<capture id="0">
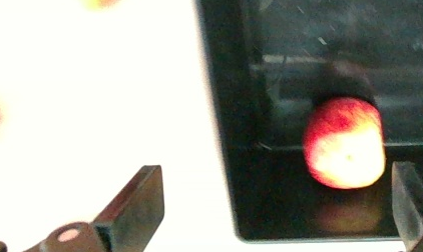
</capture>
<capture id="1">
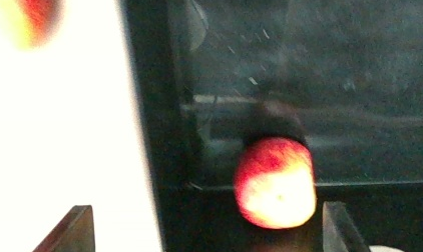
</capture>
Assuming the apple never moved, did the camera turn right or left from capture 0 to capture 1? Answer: right
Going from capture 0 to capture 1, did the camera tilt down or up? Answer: up
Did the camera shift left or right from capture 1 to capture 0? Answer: left
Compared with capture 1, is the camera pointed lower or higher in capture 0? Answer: lower
